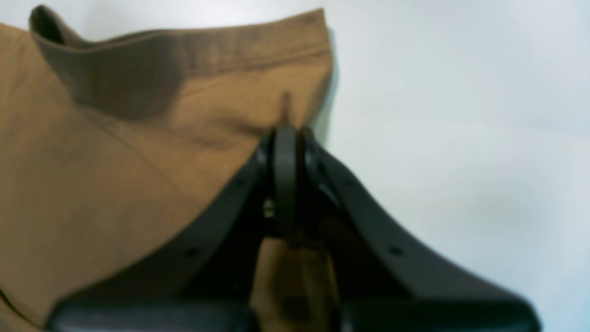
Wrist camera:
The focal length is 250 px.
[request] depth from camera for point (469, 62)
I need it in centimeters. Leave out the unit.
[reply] 12.1
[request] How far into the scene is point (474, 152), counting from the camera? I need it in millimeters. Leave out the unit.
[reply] 121
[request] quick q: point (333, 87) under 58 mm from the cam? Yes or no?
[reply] no
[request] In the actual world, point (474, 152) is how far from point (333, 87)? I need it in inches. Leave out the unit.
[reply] 2.9
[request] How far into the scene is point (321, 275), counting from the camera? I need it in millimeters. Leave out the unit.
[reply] 117
